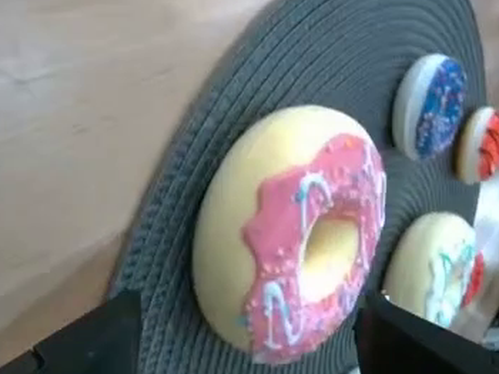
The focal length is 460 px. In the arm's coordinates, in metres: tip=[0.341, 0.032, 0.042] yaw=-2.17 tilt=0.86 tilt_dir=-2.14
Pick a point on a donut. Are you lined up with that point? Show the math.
Donut: at (295, 233)
Going straight down, the gripper lands at: (146, 275)
Error right in the image ≈ 0.029 m
Error up in the image ≈ 0.013 m
Image right, in the arm's axes = (cos(yaw), sin(yaw)) = (cos(-2.17), sin(-2.17)) = (-0.564, -0.826)
Image up, in the arm's axes = (-sin(yaw), cos(yaw)) = (0.826, -0.564)
Move = error right × image right + error up × image up = 0.029 × (-0.564, -0.826) + 0.013 × (0.826, -0.564) = (-0.006, -0.031) m
New position = tip + move = (0.341, 0.032) + (-0.006, -0.031) = (0.335, 0.001) m
Distance to move = √((-0.006)² + (-0.031)²) = 0.032 m
Lined up (within 0.02 m)? 0.032 ≥ 0.02, so no
